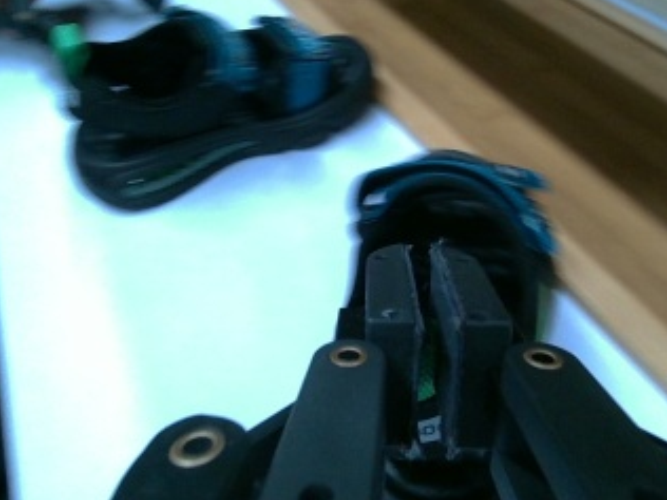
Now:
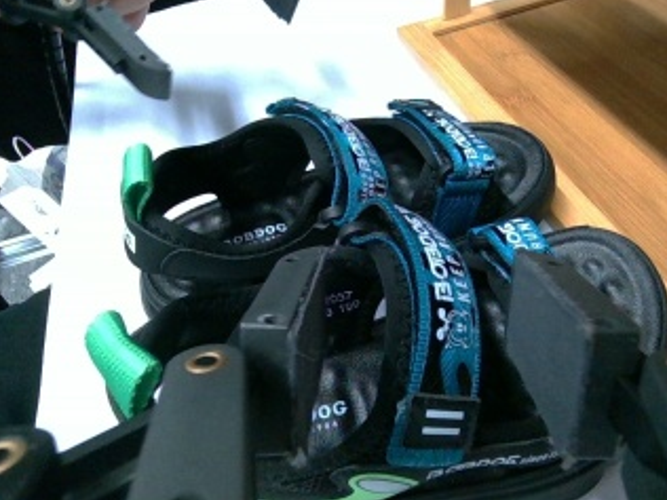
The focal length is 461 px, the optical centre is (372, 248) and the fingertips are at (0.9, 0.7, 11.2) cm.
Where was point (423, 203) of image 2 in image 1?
[279, 81]
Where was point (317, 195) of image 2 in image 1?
[201, 62]
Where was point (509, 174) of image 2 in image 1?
[343, 67]
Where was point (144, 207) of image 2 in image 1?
[82, 68]
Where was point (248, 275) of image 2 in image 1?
[161, 127]
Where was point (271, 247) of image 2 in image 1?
[173, 101]
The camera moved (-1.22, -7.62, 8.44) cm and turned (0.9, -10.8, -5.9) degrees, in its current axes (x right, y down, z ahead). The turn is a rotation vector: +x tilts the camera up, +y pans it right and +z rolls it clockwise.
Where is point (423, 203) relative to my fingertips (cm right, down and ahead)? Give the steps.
In image 1: (279, 81)
Lens distortion: small
Corrected for the turn = (279, 81) rotated by (-0.9, 10.8, 5.9) degrees = (384, 88)
Disparity in y = 88 - 203 = -115 px
Pixels from centre = 88 - 248 = -160 px
Depth = (focal length * move down - pixels from centre * move ahead) / disparity = (461 * (-7.62) - (-160) * 8.44) / (-115) = (-3512.82 - (-1350.4)) / (-115) = -2162.42 / (-115) = 18.8 cm
Right of the camera = (x - centre x) * depth / focal length = (423 - 372) * 18.8 / 461 = 2.1 cm
Down from the camera = (y - centre y) * depth / focal length = (203 - 248) * 18.8 / 461 = -1.8 cm
From the fingertips = (right, down, depth) - fingertips = (2.1, -1.8, 18.8) - (0.9, 0.7, 11.2) = (1.2, -2.5, 7.6) cm
Between the fingers? no
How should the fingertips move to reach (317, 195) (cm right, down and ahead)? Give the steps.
In image 1: (201, 62)
Lens distortion: small
Corrected for the turn = (201, 62) rotated by (-0.9, 10.8, 5.9) degrees = (313, 67)
Disparity in y = 67 - 195 = -128 px
Pixels from centre = 67 - 248 = -181 px
Depth = (focal length * move down - pixels from centre * move ahead) / disparity = (461 * (-7.62) - (-181) * 8.44) / (-128) = (-3512.82 - (-1527.64)) / (-128) = -1985.18 / (-128) = 15.5 cm
Right of the camera = (x - centre x) * depth / focal length = (317 - 372) * 15.5 / 461 = -1.8 cm
Down from the camera = (y - centre y) * depth / focal length = (195 - 248) * 15.5 / 461 = -1.8 cm
From the fingertips = (right, down, depth) - fingertips = (-1.8, -1.8, 15.5) - (0.9, 0.7, 11.2) = (-2.7, -2.5, 4.3) cm
Between the fingers? no
